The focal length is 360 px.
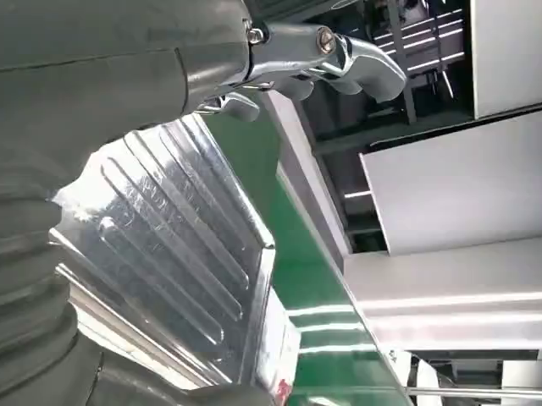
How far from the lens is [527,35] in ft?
6.32

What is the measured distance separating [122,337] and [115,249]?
0.06 m

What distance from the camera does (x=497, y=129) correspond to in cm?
219.5

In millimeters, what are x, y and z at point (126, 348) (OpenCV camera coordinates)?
(-99, 100, 245)

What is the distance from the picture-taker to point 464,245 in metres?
2.65

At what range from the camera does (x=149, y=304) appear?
0.882 feet

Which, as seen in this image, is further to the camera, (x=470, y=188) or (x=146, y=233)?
(x=470, y=188)

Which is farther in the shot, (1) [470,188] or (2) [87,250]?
(1) [470,188]

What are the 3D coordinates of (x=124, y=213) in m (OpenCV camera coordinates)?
(-0.108, 0.008, 0.263)

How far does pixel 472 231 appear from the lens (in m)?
2.57

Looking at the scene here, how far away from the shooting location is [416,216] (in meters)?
2.63

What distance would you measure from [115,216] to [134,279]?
0.157 ft

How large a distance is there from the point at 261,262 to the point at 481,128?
7.371 ft

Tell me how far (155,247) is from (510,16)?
2.32m

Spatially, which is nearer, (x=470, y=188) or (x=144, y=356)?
(x=144, y=356)

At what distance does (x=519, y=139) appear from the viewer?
2.19m

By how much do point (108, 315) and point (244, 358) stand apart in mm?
179

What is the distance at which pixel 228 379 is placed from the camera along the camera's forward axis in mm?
337

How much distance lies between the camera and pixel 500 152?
2.26 metres

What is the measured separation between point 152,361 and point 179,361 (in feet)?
0.10

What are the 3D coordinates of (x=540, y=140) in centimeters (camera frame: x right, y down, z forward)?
(159.0, -36.7, 216.3)
